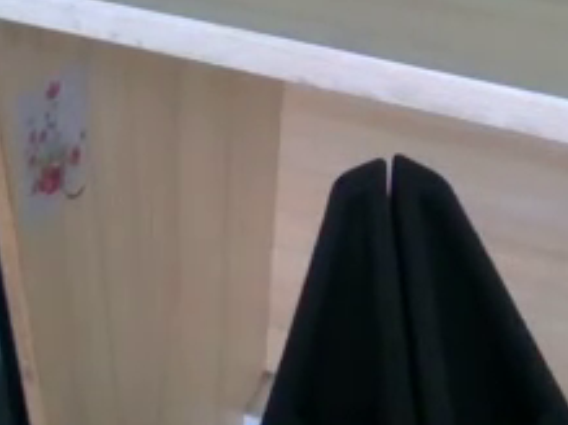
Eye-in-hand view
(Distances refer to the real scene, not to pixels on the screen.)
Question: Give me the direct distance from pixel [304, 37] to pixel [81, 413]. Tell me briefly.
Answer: They're about 14.5 inches apart.

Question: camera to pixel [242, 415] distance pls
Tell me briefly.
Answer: Roughly 42.2 inches.

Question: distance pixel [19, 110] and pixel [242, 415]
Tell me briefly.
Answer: I'd say 27.6 inches.

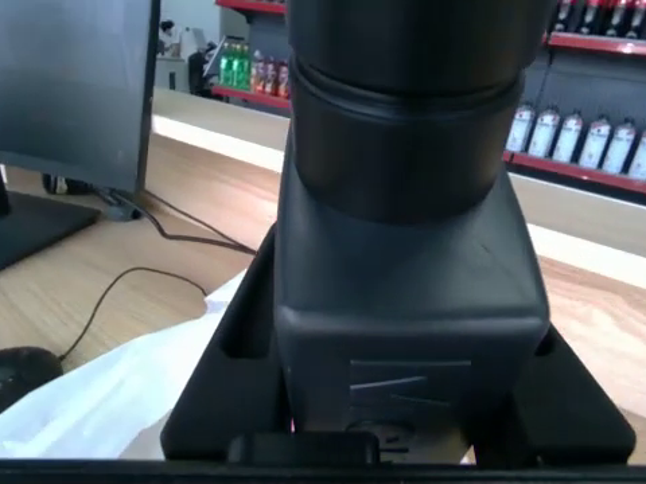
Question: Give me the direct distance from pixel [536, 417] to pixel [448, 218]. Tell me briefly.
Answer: They're about 1.4 inches apart.

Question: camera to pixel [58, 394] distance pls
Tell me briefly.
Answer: Roughly 8.3 inches.

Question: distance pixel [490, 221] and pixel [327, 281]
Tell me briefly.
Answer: I'd say 1.1 inches.

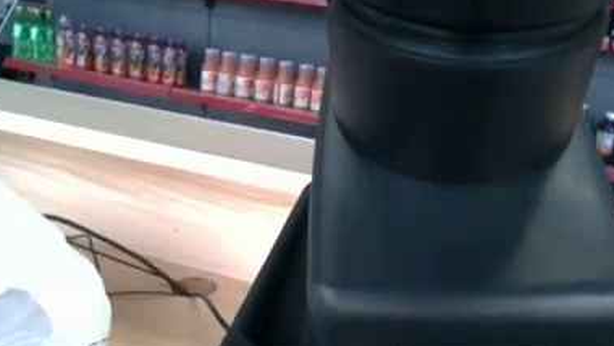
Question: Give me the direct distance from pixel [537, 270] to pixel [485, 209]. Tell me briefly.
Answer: They're about 0.4 inches apart.

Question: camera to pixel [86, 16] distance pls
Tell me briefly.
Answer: Roughly 87.8 inches.

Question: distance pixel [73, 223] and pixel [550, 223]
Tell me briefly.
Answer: I'd say 23.4 inches.

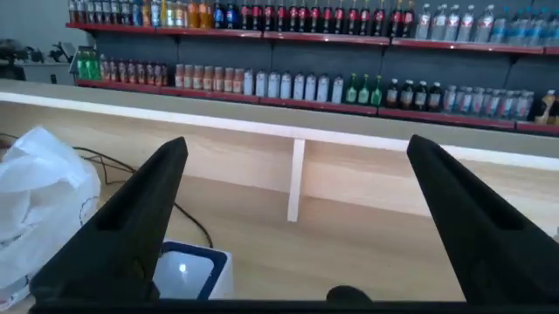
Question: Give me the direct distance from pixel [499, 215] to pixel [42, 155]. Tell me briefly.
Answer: They're about 20.7 inches apart.

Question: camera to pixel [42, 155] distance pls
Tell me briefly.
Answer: Roughly 16.2 inches.

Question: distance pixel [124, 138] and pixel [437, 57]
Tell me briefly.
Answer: I'd say 70.0 inches.

